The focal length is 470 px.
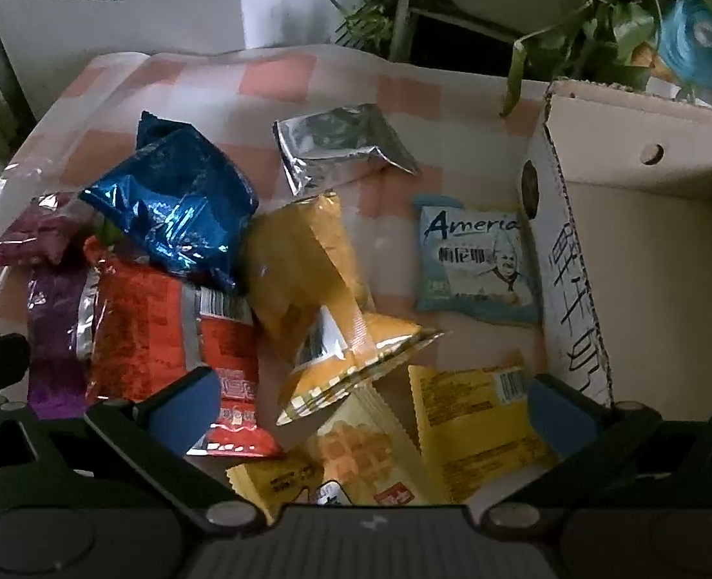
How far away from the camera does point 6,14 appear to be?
0.47m

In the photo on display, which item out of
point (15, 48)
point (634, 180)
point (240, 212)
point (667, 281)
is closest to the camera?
point (240, 212)

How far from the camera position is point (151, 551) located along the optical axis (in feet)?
0.16

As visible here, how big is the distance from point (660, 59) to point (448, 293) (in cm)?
32.4

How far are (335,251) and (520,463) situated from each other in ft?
0.44

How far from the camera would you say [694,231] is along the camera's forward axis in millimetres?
291

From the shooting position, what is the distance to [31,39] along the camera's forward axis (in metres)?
0.49

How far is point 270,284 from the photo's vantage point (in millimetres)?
226

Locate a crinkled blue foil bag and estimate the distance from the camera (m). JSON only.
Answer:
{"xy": [174, 209], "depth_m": 0.209}

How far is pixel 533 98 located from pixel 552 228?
202mm

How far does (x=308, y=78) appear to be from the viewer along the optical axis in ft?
1.20

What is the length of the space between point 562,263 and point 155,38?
17.04 inches

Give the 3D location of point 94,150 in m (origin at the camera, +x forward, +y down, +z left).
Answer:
(0.316, -0.103, 0.201)

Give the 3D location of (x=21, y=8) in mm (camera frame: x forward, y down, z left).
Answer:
(444, -368, 460)

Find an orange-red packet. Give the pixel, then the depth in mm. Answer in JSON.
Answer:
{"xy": [163, 331], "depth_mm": 195}

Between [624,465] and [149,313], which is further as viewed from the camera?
[149,313]

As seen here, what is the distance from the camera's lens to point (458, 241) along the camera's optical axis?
0.27 meters

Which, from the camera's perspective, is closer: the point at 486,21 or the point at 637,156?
the point at 637,156

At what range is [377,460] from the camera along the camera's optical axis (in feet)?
0.67
